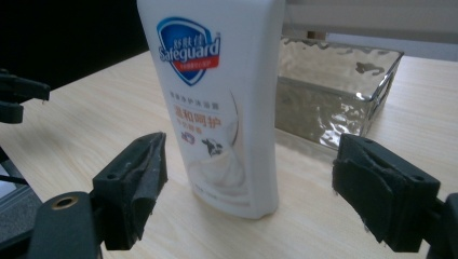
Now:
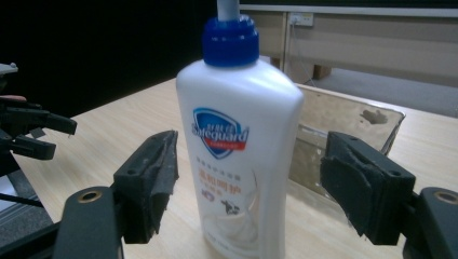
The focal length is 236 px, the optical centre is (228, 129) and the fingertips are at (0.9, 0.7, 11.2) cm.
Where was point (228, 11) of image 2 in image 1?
out of view
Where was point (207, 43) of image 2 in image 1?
out of view
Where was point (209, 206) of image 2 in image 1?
[191, 151]
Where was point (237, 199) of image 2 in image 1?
[218, 134]
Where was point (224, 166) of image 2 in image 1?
[199, 94]
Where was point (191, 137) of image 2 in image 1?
[161, 66]
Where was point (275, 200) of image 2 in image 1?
[261, 126]
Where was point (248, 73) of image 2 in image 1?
out of view
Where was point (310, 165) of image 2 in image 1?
[302, 110]
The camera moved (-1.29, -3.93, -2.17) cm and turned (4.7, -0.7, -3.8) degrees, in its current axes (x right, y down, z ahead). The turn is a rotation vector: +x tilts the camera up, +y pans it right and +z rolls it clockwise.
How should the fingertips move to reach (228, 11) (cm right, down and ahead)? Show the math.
Match in image 1: out of view, so can't triangulate
Estimated depth ~ 13.3 cm
Right of the camera = (x - centre x) * depth / focal length = (228 - 228) * 13.3 / 236 = 0.0 cm
Down from the camera = (y - centre y) * depth / focal length = (11 - 129) * 13.3 / 236 = -6.7 cm
From the fingertips = (right, down, depth) - fingertips = (0.0, -6.7, 13.3) - (0.9, 0.7, 11.2) = (-0.9, -7.4, 2.1) cm
Between the fingers? no
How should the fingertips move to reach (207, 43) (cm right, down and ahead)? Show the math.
Match in image 1: out of view, so can't triangulate
Estimated depth ~ 14.1 cm
Right of the camera = (x - centre x) * depth / focal length = (207 - 228) * 14.1 / 236 = -1.3 cm
Down from the camera = (y - centre y) * depth / focal length = (43 - 129) * 14.1 / 236 = -5.1 cm
From the fingertips = (right, down, depth) - fingertips = (-1.3, -5.1, 14.1) - (0.9, 0.7, 11.2) = (-2.2, -5.8, 2.9) cm
Between the fingers? no
